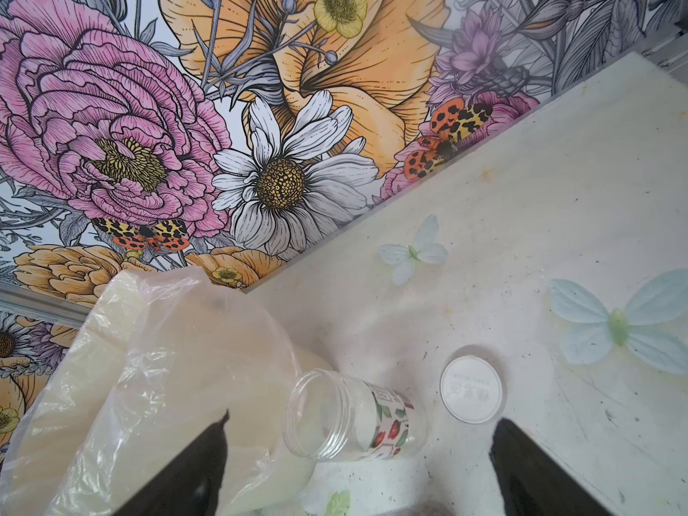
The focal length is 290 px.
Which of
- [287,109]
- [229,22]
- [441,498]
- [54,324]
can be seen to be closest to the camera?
[441,498]

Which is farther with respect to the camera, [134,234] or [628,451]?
[134,234]

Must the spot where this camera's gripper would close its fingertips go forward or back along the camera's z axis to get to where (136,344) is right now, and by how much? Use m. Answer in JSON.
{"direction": "forward", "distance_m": 0.129}

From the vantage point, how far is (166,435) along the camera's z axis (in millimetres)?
209

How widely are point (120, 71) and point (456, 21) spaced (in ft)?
1.384

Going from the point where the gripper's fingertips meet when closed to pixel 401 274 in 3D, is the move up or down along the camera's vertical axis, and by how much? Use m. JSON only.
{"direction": "up", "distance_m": 0.029}

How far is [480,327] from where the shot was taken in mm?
328

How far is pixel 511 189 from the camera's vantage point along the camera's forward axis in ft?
1.250

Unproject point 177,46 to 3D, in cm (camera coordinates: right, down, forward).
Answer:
(-19.9, -23.7, 36.8)

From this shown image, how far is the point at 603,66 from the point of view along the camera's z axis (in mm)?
384

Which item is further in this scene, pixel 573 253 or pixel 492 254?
pixel 492 254

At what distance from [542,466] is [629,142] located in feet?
1.333

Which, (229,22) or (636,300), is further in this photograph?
(229,22)

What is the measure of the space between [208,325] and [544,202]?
394mm

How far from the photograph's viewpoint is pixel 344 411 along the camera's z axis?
219mm

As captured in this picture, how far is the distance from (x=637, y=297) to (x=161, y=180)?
0.647 m

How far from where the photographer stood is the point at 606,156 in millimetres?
325

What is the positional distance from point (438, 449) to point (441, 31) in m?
0.465

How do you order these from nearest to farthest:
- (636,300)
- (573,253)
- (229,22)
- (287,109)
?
(636,300)
(573,253)
(229,22)
(287,109)

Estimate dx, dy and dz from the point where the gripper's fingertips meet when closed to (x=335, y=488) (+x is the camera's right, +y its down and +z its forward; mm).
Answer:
(-15, 215, 259)

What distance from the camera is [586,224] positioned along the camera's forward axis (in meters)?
0.307

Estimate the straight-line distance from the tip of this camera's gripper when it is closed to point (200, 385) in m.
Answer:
0.185

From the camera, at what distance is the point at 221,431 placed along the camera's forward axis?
93 millimetres

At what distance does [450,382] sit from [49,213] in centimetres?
69.9

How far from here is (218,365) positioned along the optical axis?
243 mm

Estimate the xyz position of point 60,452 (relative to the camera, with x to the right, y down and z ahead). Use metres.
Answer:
(-0.298, 0.191, 0.311)

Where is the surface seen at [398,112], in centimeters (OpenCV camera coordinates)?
(8.5, -20.5, 44.4)
